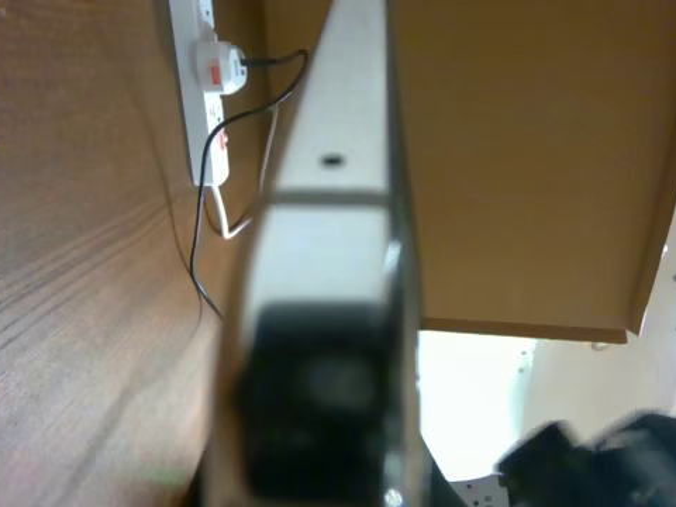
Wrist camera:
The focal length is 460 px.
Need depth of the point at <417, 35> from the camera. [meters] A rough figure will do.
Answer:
0.78 m.
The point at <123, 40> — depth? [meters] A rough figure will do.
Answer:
0.38 m.
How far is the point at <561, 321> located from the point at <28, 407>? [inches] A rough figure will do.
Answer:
38 in.
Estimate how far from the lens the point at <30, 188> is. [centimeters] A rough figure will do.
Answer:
28 cm.
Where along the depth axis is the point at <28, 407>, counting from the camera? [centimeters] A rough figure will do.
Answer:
28 cm.
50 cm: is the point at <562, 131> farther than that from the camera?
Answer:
Yes.
